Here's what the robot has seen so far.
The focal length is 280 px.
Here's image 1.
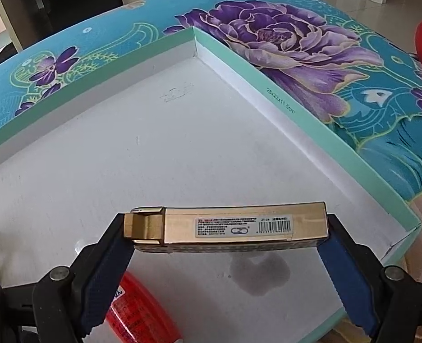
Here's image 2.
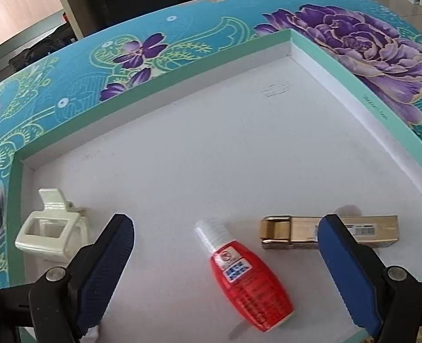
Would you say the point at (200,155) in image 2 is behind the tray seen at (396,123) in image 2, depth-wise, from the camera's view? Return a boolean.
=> true
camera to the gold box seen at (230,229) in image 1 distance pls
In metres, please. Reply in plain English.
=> The camera's distance to the gold box seen at (230,229) in image 1 comes out to 0.102 m.
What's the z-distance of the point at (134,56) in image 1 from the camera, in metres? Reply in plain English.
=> The z-distance from the camera to the point at (134,56) in image 1 is 0.213 m.
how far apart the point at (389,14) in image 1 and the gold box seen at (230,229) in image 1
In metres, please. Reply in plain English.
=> The 3D distance between the point at (389,14) in image 1 and the gold box seen at (230,229) in image 1 comes to 1.645 m.
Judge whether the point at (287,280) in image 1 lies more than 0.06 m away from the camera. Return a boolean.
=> true
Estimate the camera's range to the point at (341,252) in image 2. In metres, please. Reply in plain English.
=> Along the camera's viewing axis, the point at (341,252) in image 2 is 0.087 m out.
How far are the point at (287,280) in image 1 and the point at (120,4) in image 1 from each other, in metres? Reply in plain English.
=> Measured in 3D, the distance from the point at (287,280) in image 1 to the point at (120,4) in image 1 is 1.286 m.
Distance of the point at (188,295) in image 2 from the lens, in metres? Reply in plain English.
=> The distance from the camera to the point at (188,295) in image 2 is 0.155 m.
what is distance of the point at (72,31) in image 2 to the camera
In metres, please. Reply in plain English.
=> From where the picture was taken, the point at (72,31) in image 2 is about 1.064 m away.
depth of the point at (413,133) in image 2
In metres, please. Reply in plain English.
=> The camera sees the point at (413,133) in image 2 at a depth of 0.147 m.
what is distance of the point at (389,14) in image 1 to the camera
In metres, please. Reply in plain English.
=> The point at (389,14) in image 1 sits 1.103 m from the camera.
